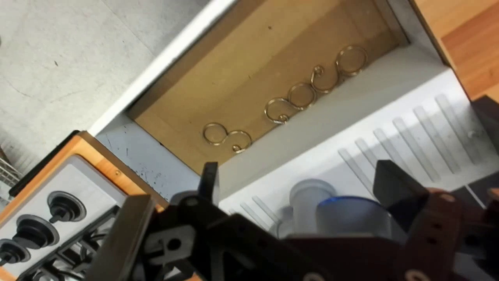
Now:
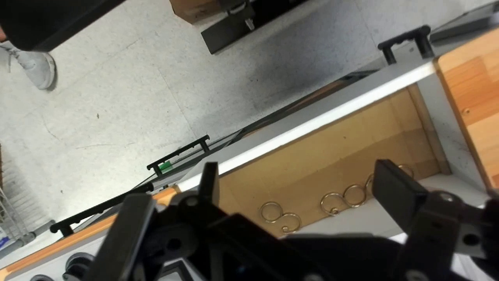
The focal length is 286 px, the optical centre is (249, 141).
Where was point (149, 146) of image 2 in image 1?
[119, 84]
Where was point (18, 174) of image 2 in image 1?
[11, 139]
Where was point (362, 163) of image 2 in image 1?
[300, 55]
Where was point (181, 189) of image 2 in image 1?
[91, 133]
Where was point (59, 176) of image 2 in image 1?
[48, 132]
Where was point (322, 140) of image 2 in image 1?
[244, 38]
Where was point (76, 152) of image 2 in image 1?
[53, 106]
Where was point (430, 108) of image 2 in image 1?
out of view
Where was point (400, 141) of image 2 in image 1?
[340, 15]
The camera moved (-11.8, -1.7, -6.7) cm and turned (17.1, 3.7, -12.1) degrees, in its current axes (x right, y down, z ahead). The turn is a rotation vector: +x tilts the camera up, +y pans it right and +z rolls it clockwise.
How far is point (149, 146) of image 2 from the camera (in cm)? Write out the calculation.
Same point in image 1: (119, 84)
Lens distortion: small
Corrected for the turn = (119, 84) rotated by (-17.1, -3.7, 12.1) degrees = (106, 141)
Parallax in x = 106 − 149 = -43 px
Pixels from centre = 106 − 249 = -143 px
Depth = (focal length × move right − pixels from centre × move ahead) / parallax = (286 × (-11.8) − (-143) × (-6.7)) / (-43) = (-3374.8 − 958.1) / (-43) = -4332.9 / (-43) = 100.8 cm
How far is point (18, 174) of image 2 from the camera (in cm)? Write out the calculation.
Same point in image 1: (11, 139)
Lens distortion: small
Corrected for the turn = (11, 139) rotated by (-17.1, -3.7, 12.1) degrees = (-29, 171)
Parallax in x = -29 − 18 = -47 px
Pixels from centre = -29 − 249 = -278 px
Depth = (focal length × move right − pixels from centre × move ahead) / parallax = (286 × (-11.8) − (-278) × (-6.7)) / (-47) = (-3374.8 − 1862.6) / (-47) = -5237.4 / (-47) = 111.4 cm
